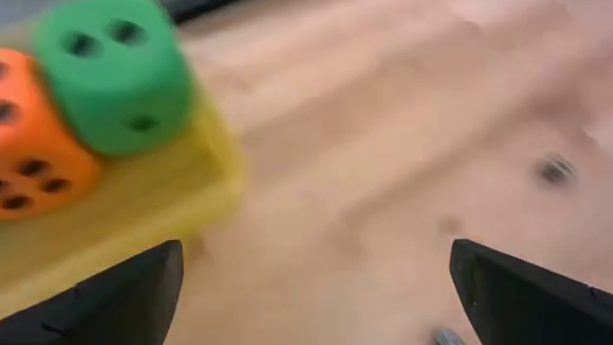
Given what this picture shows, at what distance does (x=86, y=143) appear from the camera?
23.9 centimetres

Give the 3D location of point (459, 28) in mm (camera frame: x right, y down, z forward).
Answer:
(145, -137, 372)

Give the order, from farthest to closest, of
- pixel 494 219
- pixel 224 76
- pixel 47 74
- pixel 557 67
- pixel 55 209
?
pixel 557 67 → pixel 224 76 → pixel 494 219 → pixel 55 209 → pixel 47 74

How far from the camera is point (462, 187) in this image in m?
0.30

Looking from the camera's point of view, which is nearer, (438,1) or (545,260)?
(545,260)

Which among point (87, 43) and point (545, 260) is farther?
point (545, 260)

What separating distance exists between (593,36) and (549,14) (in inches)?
1.76

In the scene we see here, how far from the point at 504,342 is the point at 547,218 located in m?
0.25

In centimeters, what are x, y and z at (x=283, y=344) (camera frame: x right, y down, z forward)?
(-1.5, 11.1, 23.9)

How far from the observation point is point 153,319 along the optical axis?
0.275 feet

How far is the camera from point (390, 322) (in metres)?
0.25

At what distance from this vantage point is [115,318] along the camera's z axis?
0.07 m

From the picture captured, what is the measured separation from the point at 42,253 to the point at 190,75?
16.2 centimetres

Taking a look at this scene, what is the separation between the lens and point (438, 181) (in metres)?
0.30

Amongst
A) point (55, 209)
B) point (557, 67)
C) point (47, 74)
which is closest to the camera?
point (47, 74)

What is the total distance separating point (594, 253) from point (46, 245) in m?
0.40

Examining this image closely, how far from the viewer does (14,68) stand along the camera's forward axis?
0.703ft

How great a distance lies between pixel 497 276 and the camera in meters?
0.09

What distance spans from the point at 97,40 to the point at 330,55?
19.5 centimetres

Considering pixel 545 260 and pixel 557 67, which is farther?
pixel 557 67

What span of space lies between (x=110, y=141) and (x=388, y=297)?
216 mm

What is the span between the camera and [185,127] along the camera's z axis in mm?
298

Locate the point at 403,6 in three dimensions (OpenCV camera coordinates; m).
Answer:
(0.094, -0.162, 0.379)
